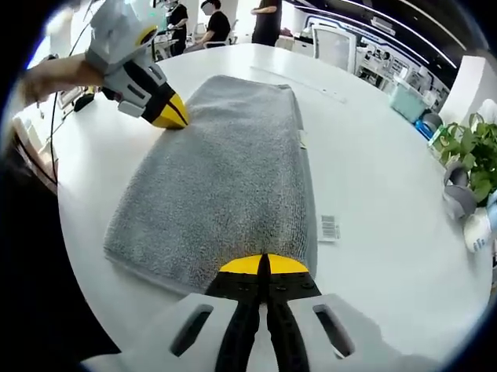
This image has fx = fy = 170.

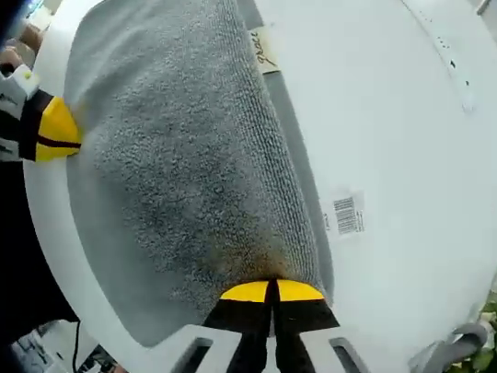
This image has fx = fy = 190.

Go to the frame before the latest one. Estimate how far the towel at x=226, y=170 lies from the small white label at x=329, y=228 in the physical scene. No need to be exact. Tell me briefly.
Approximately 114 millimeters.
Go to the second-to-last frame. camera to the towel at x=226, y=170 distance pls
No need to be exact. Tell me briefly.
158 millimeters or so.
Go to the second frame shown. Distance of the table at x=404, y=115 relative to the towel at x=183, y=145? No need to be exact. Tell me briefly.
Just about 157 millimeters.
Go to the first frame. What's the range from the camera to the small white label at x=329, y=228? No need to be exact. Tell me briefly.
Depth: 141 millimeters.
